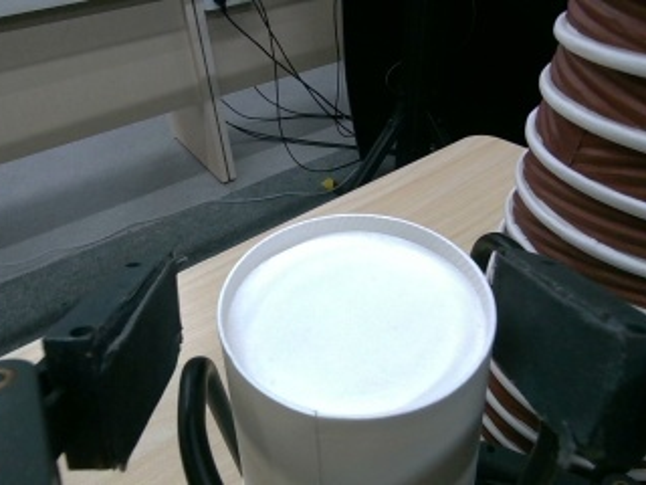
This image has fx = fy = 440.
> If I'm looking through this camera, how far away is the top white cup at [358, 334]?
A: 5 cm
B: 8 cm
B
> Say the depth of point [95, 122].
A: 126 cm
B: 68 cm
A
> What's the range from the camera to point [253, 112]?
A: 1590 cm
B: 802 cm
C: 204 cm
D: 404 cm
C
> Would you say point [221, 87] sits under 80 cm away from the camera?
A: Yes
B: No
B
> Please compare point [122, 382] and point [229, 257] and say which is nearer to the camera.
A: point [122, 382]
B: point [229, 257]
A
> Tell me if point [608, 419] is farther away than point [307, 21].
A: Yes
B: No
B
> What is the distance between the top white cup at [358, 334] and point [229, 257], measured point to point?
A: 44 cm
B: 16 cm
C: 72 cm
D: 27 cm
D
